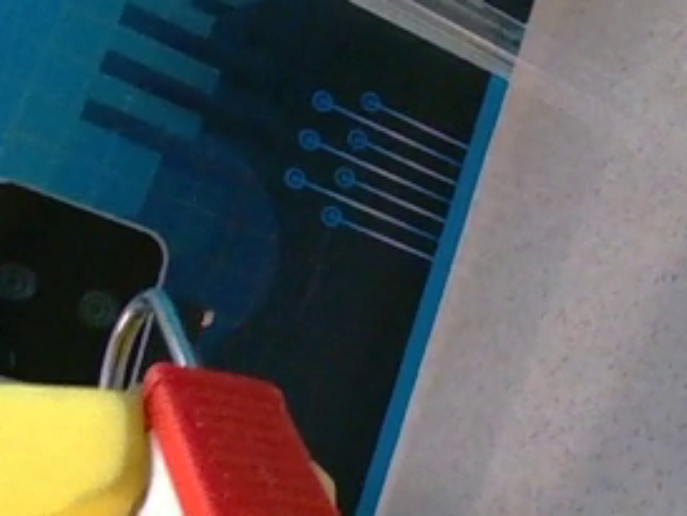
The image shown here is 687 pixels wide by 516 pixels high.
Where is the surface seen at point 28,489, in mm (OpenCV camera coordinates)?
(-41, 31, 135)

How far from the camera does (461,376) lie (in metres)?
0.676

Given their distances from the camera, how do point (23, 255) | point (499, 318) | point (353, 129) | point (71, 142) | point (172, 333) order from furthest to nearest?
1. point (353, 129)
2. point (71, 142)
3. point (499, 318)
4. point (23, 255)
5. point (172, 333)

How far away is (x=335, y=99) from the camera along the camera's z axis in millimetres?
874

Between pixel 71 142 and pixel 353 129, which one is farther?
pixel 353 129

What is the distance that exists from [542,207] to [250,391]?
1.751ft

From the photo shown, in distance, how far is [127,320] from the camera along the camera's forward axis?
0.225 m

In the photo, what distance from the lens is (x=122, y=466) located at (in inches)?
5.22

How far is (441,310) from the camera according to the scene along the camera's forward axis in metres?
0.771

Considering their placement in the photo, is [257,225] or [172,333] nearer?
[172,333]

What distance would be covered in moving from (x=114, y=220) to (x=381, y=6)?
27.37 inches

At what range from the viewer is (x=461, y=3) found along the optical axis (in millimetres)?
891

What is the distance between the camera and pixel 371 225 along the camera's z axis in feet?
2.827

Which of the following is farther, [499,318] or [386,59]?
[386,59]

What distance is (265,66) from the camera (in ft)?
2.826

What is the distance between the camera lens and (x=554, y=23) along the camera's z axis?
0.786m

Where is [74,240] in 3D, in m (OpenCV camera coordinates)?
(-0.058, -0.003, 0.227)

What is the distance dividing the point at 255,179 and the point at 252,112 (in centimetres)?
5.7

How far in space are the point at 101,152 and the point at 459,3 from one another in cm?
33.1

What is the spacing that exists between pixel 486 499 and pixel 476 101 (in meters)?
0.455

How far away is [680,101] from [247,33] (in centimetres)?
43.4

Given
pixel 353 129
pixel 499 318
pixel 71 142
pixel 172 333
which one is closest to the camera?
pixel 172 333

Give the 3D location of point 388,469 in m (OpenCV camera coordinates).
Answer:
(0.037, 0.172, 0.794)
